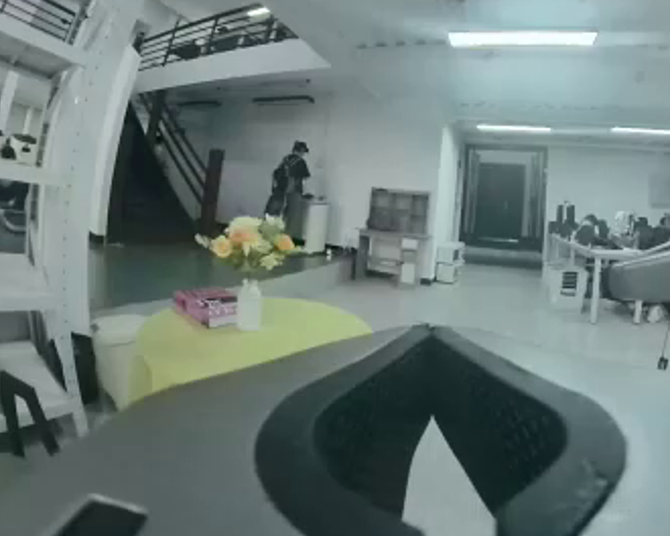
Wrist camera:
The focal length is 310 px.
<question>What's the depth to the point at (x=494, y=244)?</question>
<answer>Around 6.08 m.</answer>
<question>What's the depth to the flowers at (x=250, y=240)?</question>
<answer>Around 0.74 m.</answer>
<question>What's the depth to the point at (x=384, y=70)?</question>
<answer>Around 3.36 m.</answer>
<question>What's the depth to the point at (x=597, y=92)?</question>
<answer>Around 2.56 m.</answer>
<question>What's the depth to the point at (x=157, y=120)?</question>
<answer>Around 5.17 m.</answer>
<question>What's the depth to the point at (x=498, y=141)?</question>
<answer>Around 5.45 m.</answer>
